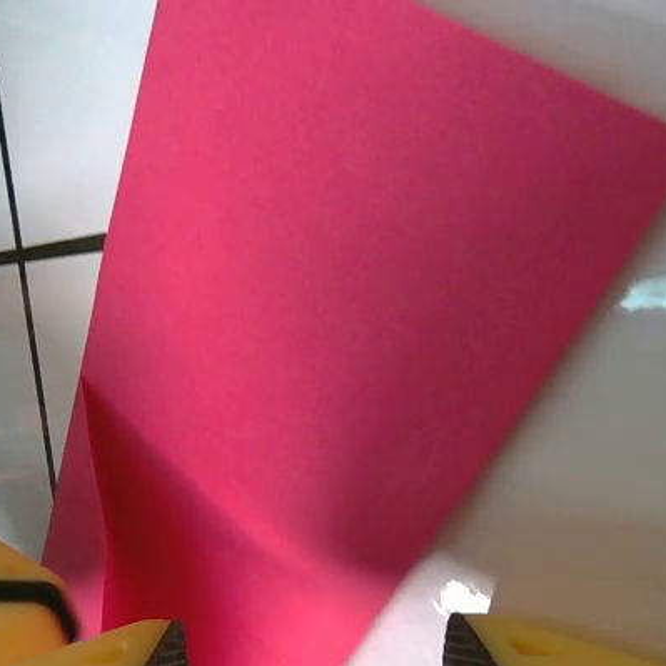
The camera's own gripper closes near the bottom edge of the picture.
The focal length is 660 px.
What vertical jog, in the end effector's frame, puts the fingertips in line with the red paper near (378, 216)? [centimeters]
You'd move 5.5 centimeters up.
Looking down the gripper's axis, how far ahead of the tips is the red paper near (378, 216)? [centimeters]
2.7 centimeters more.
